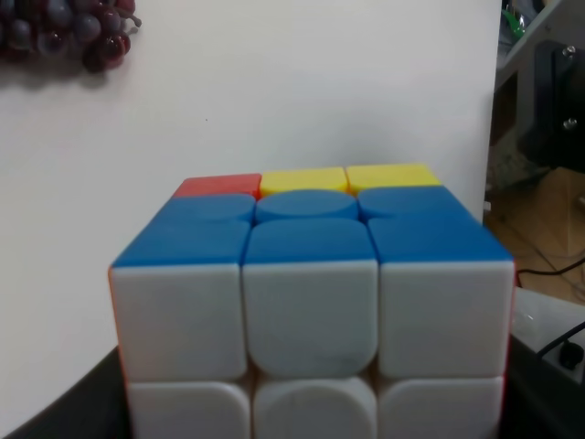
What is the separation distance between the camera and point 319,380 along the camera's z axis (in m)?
0.083

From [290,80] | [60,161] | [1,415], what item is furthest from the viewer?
[290,80]

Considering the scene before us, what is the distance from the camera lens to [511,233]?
1098 millimetres

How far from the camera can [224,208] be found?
100 mm

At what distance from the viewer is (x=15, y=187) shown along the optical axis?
350mm

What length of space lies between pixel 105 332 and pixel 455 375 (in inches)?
11.21

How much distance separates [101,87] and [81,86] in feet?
0.043

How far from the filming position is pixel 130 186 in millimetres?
369

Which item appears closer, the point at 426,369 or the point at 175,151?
the point at 426,369

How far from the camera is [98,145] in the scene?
375 mm

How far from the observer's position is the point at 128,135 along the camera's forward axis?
0.383m

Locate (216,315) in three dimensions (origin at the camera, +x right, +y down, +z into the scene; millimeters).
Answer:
(-11, 13, 80)

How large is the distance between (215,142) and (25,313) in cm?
16.4

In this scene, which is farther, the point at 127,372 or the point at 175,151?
the point at 175,151

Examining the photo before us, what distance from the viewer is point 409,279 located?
0.077 metres

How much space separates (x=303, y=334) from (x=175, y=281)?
20 millimetres

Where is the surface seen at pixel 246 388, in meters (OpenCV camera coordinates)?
(-0.007, 0.026, 0.085)

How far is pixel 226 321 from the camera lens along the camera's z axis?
0.080 meters

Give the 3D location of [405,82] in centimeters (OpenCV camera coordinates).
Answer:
(9.0, -11.3, 45.8)

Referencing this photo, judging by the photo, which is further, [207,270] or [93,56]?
[93,56]

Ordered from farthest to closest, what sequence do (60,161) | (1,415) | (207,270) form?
(60,161), (1,415), (207,270)
